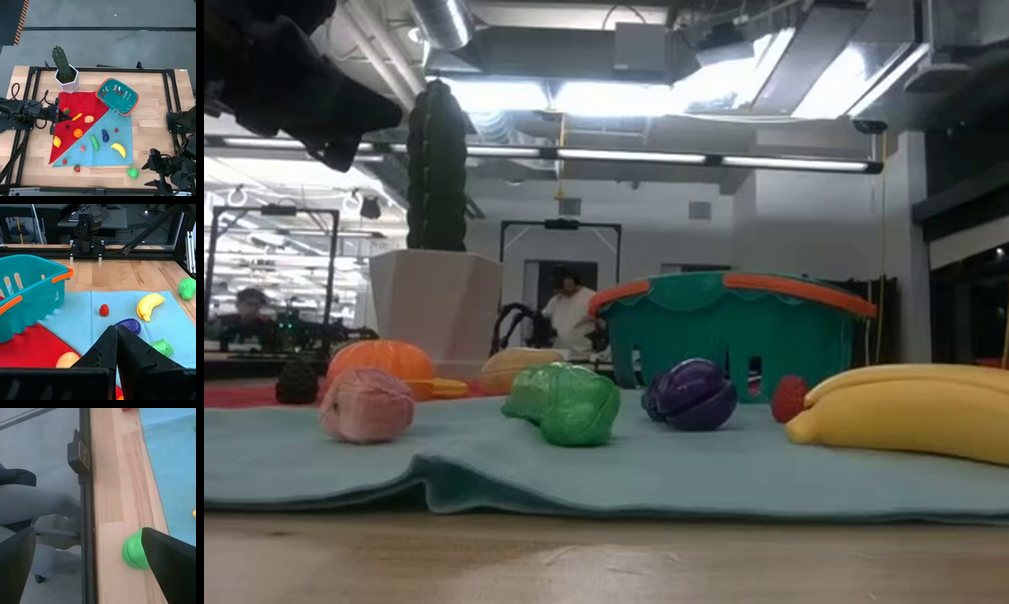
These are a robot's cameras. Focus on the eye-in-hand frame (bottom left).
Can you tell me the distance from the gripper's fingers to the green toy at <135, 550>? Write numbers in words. Fifteen centimetres
